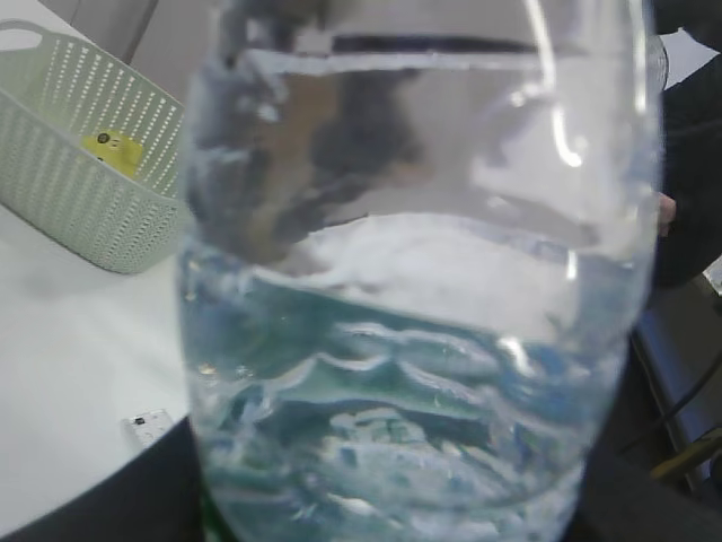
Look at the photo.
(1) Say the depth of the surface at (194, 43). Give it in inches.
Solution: About 66.3 in
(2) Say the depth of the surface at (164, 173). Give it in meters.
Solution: About 0.545 m
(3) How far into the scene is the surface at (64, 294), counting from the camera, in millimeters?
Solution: About 400 mm
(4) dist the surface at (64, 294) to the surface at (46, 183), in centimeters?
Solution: About 8.0 cm
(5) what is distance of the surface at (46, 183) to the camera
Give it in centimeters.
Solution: About 40.0 cm
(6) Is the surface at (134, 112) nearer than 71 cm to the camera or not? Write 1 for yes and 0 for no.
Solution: 1
